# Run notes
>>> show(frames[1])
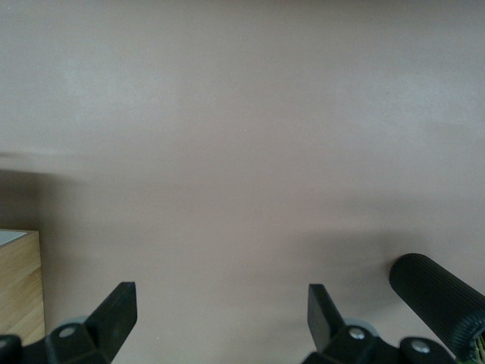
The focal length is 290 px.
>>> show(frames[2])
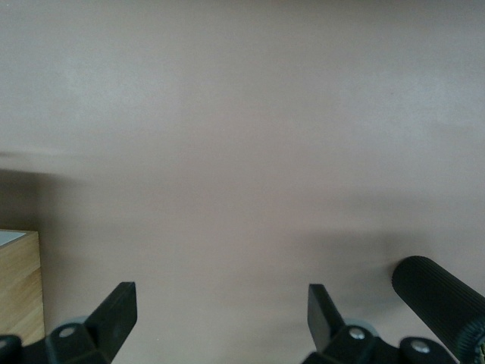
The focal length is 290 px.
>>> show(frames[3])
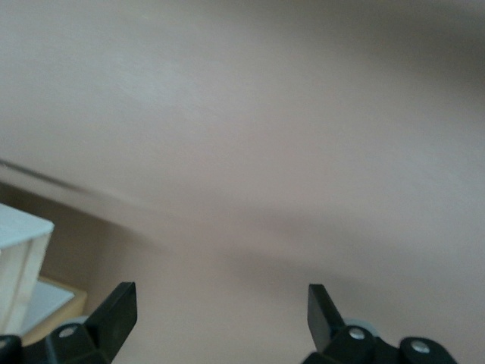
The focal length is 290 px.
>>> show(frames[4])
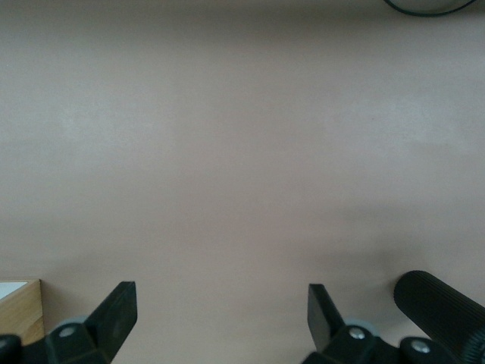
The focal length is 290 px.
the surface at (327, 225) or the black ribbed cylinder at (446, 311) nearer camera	black ribbed cylinder at (446, 311)
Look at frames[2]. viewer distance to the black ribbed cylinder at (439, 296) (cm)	45.5
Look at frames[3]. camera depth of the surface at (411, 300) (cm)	41.1
